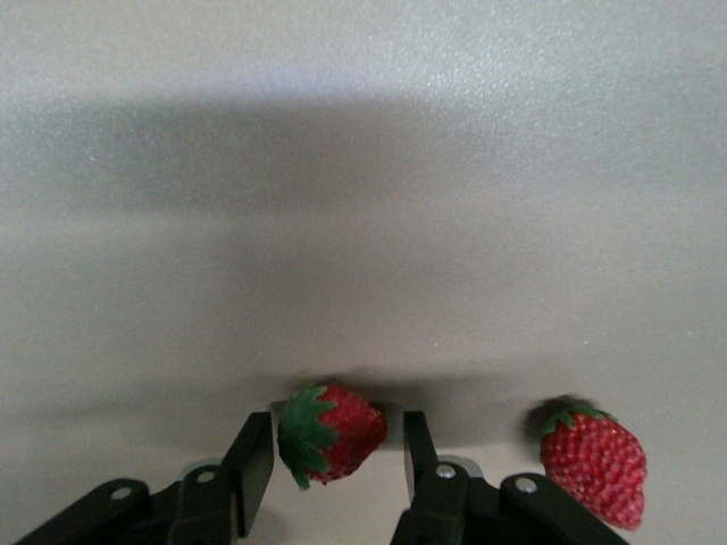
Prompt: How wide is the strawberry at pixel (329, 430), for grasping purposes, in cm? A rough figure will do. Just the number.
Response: 3

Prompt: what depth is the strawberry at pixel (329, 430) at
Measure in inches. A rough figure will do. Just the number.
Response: 5

